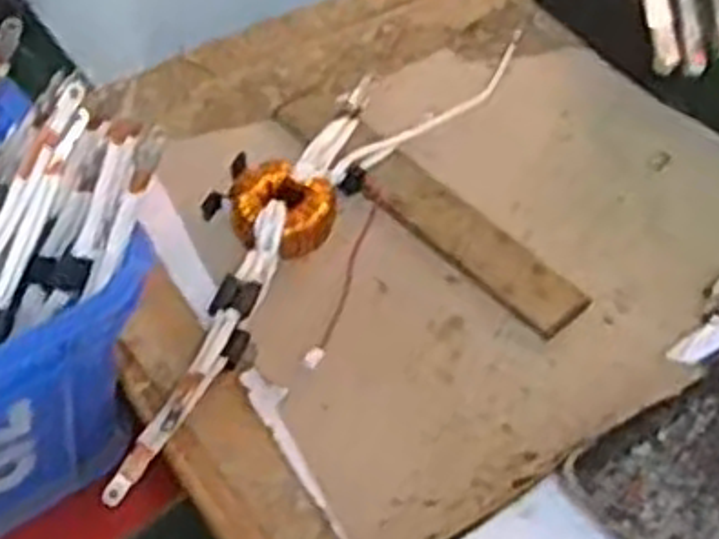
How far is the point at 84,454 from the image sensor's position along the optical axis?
748mm

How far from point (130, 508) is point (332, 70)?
453 millimetres

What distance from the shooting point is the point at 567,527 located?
711 mm

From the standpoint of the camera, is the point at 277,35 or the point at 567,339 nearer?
the point at 567,339

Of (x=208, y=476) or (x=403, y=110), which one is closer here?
(x=208, y=476)

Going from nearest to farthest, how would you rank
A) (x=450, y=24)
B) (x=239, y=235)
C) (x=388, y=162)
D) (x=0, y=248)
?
(x=0, y=248), (x=239, y=235), (x=388, y=162), (x=450, y=24)

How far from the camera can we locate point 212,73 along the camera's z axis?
0.96 meters

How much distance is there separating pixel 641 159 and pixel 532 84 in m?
0.12

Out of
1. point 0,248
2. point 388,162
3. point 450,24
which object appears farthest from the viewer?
point 450,24

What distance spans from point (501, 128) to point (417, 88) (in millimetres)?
83

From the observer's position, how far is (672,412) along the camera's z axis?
78.4 centimetres

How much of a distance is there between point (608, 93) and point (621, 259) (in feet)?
0.67

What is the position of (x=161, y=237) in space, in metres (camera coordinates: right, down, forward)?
(-0.152, -0.024, 0.829)

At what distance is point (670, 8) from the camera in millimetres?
1006

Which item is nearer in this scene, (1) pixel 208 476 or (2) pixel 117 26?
(1) pixel 208 476

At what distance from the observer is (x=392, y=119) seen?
3.123ft

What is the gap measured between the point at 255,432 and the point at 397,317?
6.02 inches

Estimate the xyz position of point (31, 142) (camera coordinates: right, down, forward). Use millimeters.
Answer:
(-200, -77, 654)

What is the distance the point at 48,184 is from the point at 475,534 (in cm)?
34.2

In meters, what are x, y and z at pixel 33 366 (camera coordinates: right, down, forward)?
(-0.187, 0.056, 0.619)

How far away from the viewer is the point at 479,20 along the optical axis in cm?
108.0

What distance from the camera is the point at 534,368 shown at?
0.82 m

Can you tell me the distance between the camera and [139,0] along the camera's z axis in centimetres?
178.0
